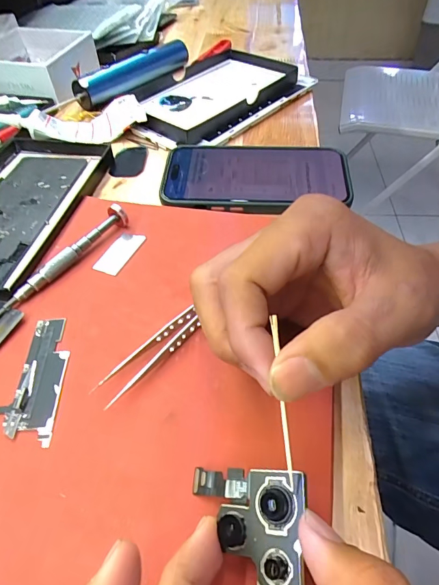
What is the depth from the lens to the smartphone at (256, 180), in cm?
30.8
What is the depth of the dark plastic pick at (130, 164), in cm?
34.9
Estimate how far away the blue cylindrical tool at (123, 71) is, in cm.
43.0
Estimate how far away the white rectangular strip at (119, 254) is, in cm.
26.5
